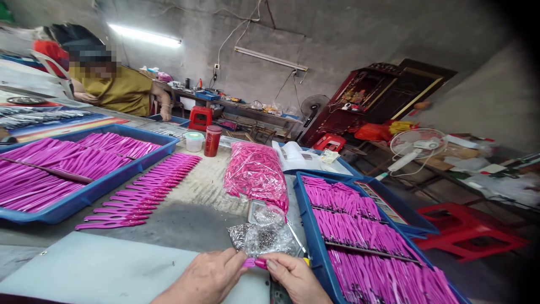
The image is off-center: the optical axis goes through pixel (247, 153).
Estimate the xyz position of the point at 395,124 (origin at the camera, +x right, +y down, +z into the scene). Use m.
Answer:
(2.428, -0.628, 2.160)

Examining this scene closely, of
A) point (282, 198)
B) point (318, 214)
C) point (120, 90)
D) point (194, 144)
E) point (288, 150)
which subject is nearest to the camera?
point (318, 214)

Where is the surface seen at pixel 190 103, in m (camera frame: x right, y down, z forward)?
(-1.153, -1.303, 2.589)

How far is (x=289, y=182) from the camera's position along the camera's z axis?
1.925 ft

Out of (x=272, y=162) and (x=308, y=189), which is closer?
(x=308, y=189)

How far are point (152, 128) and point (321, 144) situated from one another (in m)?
2.50

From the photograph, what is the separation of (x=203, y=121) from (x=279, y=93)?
5.644 ft

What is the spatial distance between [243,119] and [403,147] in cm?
212.4

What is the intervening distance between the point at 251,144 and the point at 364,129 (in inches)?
92.97

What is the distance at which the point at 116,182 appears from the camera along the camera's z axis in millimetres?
371

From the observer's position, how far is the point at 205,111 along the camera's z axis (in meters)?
2.08

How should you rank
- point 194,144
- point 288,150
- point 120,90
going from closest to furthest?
point 194,144 → point 288,150 → point 120,90

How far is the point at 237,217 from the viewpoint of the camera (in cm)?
38.1

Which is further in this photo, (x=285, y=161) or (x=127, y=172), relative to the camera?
(x=285, y=161)

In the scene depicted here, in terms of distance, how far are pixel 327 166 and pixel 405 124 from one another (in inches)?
101.79

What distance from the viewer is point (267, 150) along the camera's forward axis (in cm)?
60.2

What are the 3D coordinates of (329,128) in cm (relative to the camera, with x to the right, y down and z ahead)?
(148.6, -61.3, 242.7)

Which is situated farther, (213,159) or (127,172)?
(213,159)

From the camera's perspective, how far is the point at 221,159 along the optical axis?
0.63 metres

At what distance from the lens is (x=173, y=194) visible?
0.41m

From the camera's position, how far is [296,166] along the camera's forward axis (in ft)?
2.02

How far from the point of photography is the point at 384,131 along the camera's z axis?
2105 mm

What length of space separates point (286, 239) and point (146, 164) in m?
0.53
